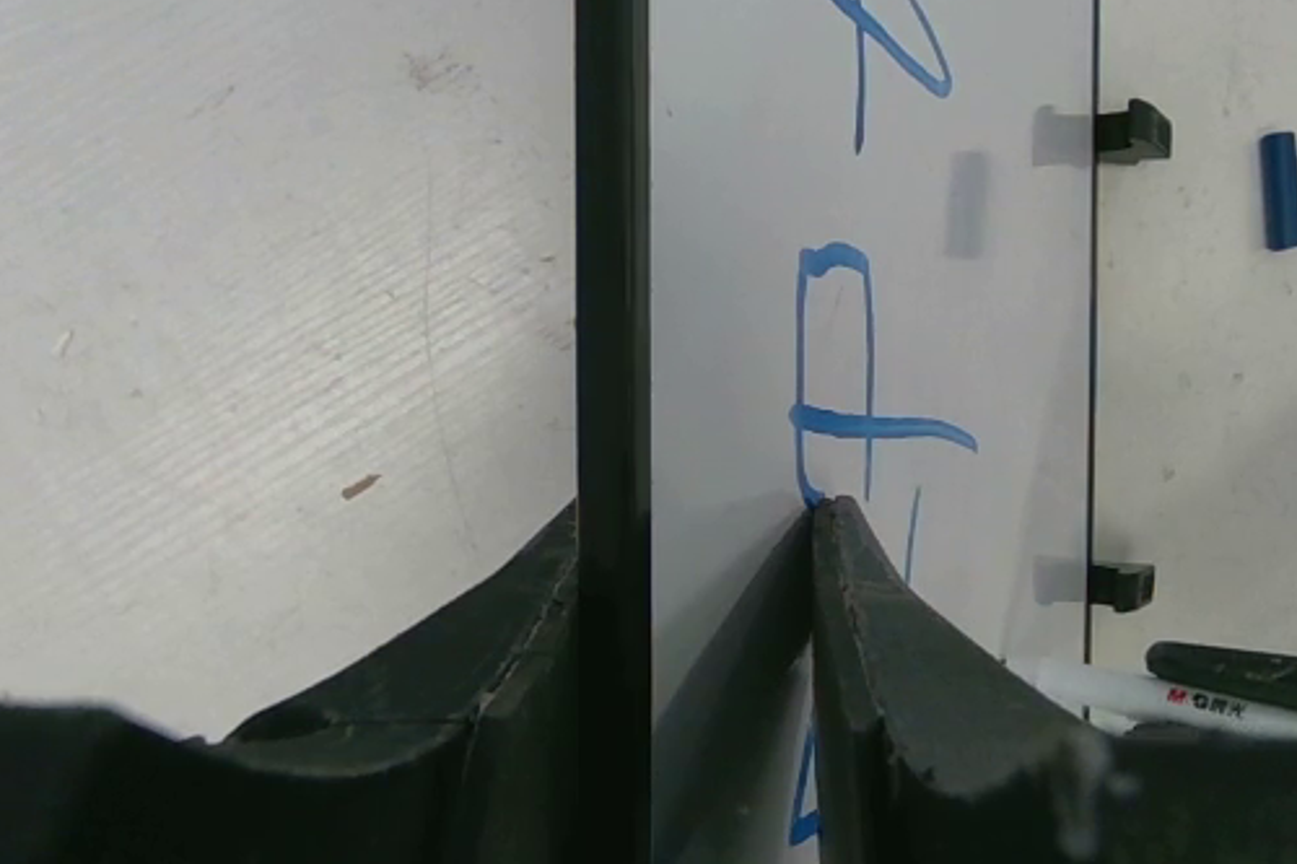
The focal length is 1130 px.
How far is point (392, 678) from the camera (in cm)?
8.3
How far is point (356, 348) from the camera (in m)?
0.34
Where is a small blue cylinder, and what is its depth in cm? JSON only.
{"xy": [1282, 188], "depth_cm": 39.8}
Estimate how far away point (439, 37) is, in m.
0.34
